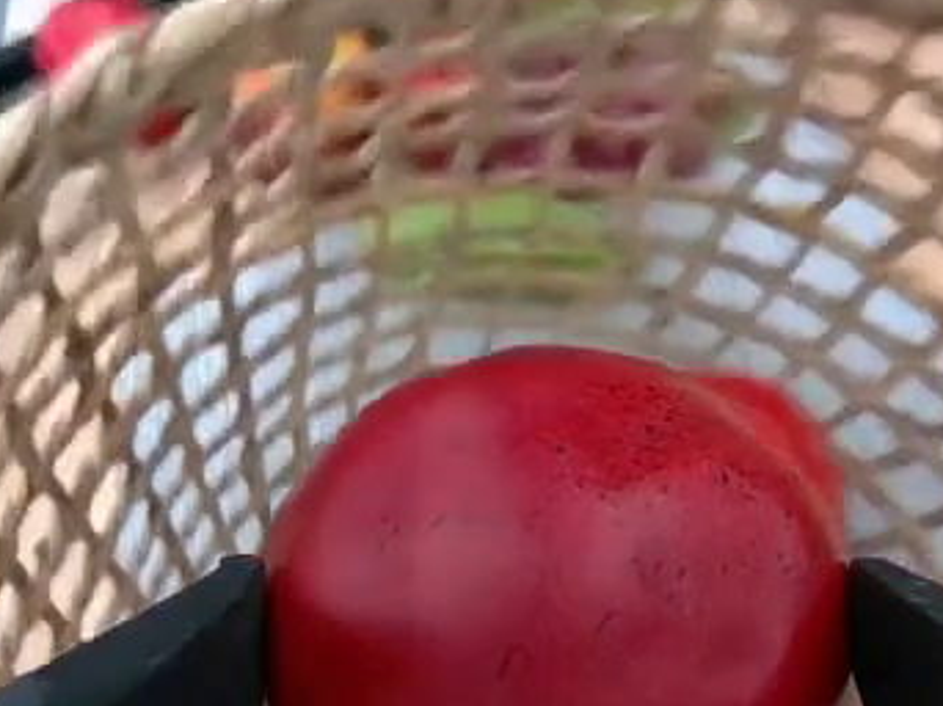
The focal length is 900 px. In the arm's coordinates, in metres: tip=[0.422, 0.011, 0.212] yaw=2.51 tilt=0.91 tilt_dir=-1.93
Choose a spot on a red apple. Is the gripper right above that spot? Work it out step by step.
Red apple: at (561, 624)
Going straight down, the gripper lands at: (572, 588)
Offset right in the image ≈ 0.003 m
Offset up in the image ≈ -0.009 m
Image right, in the arm's axes = (cos(yaw), sin(yaw)) = (cos(2.51), sin(2.51)) = (-0.807, 0.590)
Image up, in the arm's axes = (-sin(yaw), cos(yaw)) = (-0.590, -0.807)
Move = offset right * image right + offset up * image up = 0.003 * (-0.807, 0.590) + (-0.009) * (-0.590, -0.807) = (0.003, 0.009) m
Target = tip + move = (0.422, 0.011) + (0.003, 0.009) = (0.425, 0.020) m
Length of the move = sqrt(0.003^2 + 0.009^2) = 0.009 m
Lined up (within 0.02 m)? 0.009 < 0.02, so yes
